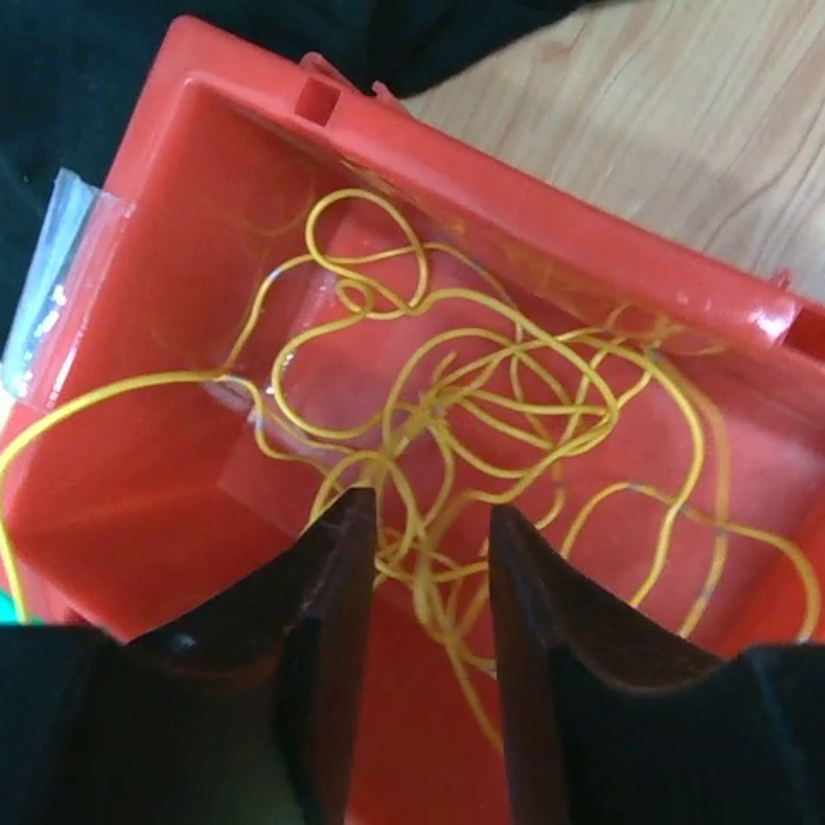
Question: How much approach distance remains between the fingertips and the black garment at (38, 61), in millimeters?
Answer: 62 millimeters more.

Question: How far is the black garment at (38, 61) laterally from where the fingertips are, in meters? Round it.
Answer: 0.08 meters to the left, more or less.

